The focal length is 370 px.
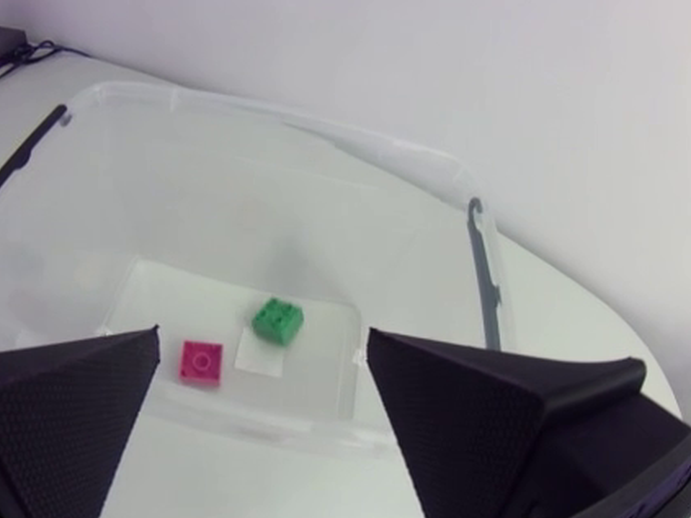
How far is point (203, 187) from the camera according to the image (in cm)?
25.9

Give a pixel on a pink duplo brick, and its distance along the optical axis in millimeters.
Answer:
(201,361), 270 millimeters

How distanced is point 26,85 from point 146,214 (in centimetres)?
50.3

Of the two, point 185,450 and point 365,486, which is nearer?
point 185,450

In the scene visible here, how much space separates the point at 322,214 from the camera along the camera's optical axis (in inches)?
10.86

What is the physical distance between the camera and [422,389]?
0.270 feet

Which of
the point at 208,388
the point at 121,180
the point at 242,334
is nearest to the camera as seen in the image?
the point at 121,180

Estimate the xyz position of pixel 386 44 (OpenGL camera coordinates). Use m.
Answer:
(0.059, 0.249, -0.387)

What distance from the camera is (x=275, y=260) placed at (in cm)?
31.5

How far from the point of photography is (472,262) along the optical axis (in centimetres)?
22.4

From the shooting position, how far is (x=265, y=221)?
0.925 ft

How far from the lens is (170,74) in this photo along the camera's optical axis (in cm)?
51.0

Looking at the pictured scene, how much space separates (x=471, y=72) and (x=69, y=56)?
28.66 inches

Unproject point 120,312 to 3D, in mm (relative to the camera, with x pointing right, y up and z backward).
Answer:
(-199, -51, -287)

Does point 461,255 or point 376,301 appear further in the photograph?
point 376,301

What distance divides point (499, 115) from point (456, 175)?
0.224 m

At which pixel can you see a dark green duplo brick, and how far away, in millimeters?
(281, 317), 311 millimeters

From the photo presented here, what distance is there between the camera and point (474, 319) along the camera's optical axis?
8.18 inches

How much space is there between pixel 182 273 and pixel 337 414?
0.633ft
